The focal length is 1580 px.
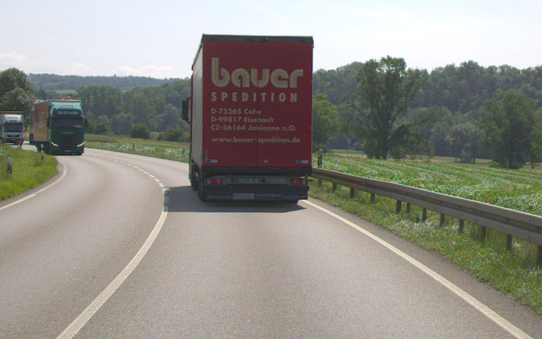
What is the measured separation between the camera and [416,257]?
20.5m

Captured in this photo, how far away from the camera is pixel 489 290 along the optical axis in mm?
16238

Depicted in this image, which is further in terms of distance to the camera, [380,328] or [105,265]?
[105,265]

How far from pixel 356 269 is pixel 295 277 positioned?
141 centimetres

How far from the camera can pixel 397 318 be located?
13629mm

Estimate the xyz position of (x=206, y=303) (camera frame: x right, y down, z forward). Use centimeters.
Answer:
(-60, 124, 1481)

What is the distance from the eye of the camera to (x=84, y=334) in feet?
40.7

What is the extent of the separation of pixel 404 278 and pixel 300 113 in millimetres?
18051

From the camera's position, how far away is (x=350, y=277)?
57.7 feet

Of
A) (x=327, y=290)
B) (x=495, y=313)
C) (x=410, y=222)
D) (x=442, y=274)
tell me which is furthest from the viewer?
(x=410, y=222)

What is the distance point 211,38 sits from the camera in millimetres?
35437

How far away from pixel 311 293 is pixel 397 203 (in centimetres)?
1793

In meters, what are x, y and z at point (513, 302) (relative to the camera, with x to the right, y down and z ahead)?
(2.34, 1.27, 15.17)

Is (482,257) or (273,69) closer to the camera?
(482,257)

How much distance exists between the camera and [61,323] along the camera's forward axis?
43.2 ft

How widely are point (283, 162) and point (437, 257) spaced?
15.0 metres

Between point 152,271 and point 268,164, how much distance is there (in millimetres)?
17183

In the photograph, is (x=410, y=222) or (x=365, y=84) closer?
(x=410, y=222)

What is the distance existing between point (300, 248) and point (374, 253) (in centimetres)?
125

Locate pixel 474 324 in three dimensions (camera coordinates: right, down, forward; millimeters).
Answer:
(1719, 1294, 13252)

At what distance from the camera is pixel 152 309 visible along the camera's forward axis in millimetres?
14208

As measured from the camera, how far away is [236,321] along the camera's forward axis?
43.8 feet

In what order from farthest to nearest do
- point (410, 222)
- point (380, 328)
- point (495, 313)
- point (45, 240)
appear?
point (410, 222)
point (45, 240)
point (495, 313)
point (380, 328)
